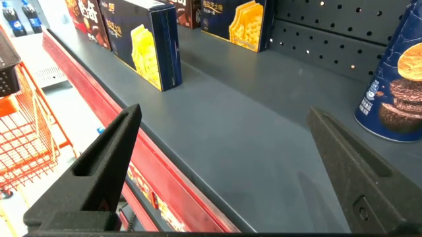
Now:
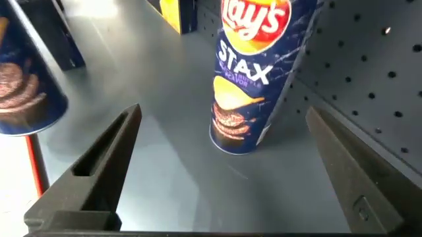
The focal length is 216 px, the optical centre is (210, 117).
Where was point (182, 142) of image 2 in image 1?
hidden
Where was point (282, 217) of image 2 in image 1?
out of view
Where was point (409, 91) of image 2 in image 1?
out of view
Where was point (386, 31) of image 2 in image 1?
out of view
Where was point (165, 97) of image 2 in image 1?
[282, 102]
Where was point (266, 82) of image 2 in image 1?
out of view
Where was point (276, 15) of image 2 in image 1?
out of view
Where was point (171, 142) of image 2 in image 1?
hidden
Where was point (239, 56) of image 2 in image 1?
out of view
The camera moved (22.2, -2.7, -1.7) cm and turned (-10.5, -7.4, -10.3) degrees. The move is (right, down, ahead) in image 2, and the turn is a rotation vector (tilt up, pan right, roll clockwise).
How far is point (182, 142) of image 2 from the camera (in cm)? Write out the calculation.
In image 1: hidden, so can't triangulate
Estimated depth ≈ 27.4 cm
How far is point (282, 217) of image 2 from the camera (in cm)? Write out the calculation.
In image 1: out of view, so can't triangulate
Estimated depth ≈ 22.8 cm
